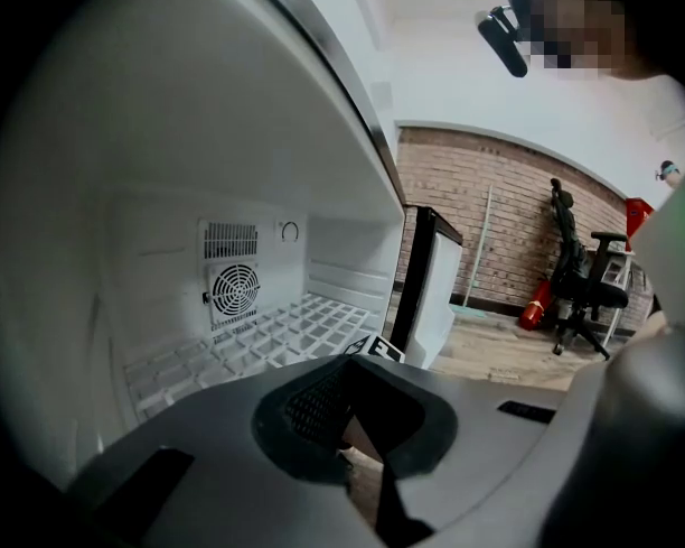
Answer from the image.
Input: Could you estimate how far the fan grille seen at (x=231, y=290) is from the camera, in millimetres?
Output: That's 227 mm.
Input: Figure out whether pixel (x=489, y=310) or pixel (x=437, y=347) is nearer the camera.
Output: Pixel (x=437, y=347).
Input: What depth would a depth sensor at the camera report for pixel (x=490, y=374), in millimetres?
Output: Roughly 465 mm.
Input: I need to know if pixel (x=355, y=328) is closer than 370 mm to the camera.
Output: yep
